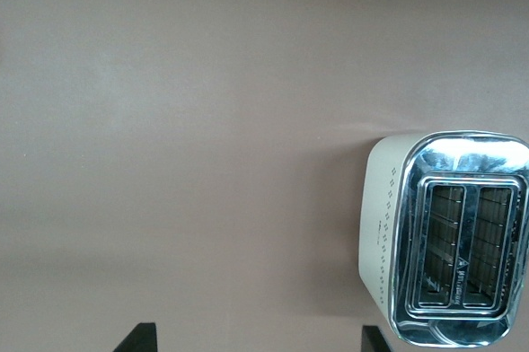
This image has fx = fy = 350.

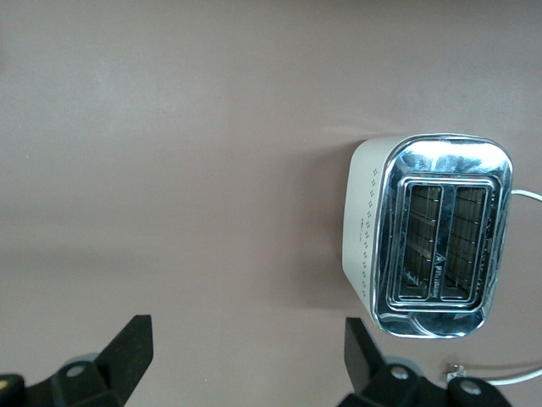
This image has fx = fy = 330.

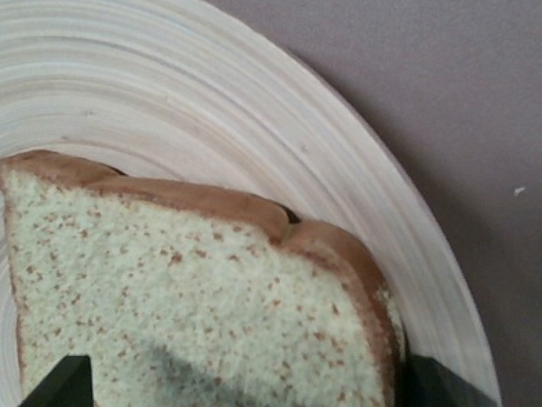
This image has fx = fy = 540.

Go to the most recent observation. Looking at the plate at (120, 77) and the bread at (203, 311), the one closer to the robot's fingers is the bread.
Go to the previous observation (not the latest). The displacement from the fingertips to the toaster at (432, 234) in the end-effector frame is 0.199 m to the right, 0.000 m up and 0.217 m forward.
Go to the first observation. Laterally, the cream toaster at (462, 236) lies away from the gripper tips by 0.206 m to the right.
